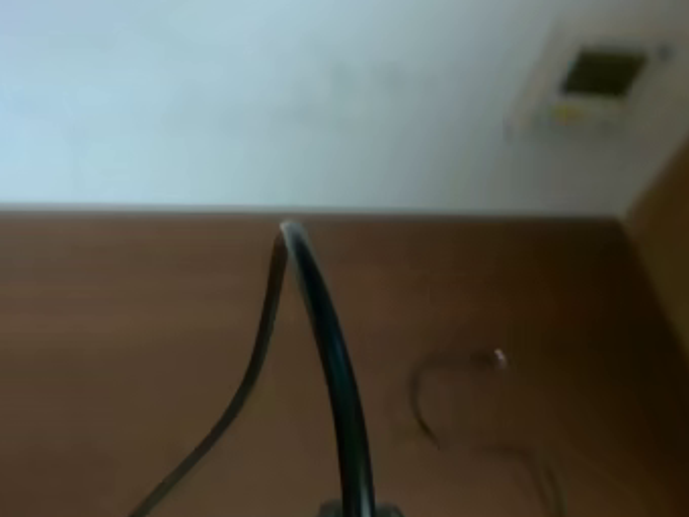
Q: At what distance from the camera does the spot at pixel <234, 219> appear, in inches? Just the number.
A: 28.7
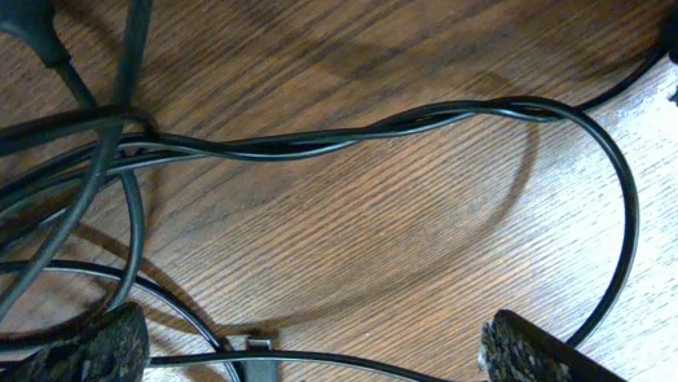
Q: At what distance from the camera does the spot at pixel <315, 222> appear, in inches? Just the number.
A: 5.5
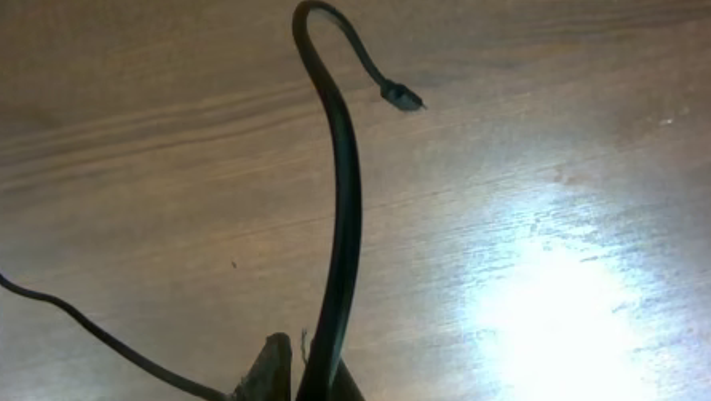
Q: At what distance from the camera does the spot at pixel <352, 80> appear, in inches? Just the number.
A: 13.5
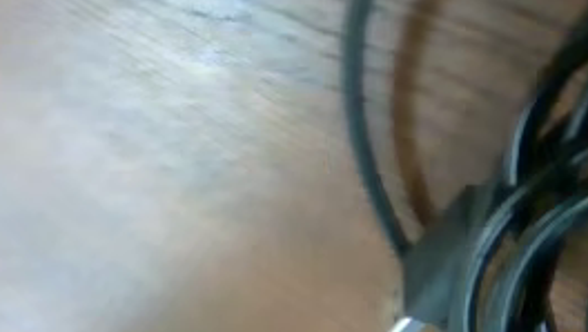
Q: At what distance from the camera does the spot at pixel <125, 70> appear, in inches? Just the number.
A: 7.3
